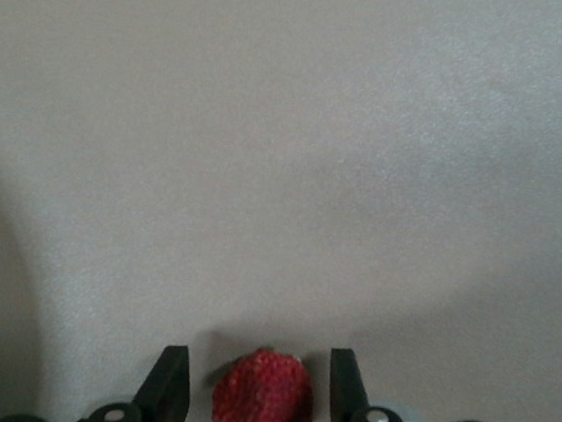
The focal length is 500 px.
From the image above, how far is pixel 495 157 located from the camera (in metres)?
0.175

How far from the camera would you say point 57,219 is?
17.1 centimetres

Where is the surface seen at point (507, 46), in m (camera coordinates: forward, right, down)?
(0.178, 0.082, -0.060)

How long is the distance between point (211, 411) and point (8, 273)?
83 mm

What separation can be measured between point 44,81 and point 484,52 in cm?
15.7

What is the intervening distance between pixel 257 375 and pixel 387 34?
125 mm

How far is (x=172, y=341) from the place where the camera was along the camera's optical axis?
0.169 metres

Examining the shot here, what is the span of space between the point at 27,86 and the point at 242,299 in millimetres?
105

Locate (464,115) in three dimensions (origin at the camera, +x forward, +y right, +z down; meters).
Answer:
(0.176, 0.066, -0.034)

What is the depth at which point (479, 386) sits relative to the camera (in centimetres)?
16.9

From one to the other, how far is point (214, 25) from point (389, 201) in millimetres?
88

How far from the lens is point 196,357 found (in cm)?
16.9

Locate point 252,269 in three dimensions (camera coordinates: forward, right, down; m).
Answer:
(0.171, -0.010, 0.020)

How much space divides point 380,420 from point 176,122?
115 mm

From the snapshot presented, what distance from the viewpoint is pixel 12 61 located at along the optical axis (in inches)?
6.90

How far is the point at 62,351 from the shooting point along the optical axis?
16.8 centimetres

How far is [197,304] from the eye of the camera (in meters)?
0.170

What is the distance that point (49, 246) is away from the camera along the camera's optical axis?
0.558ft
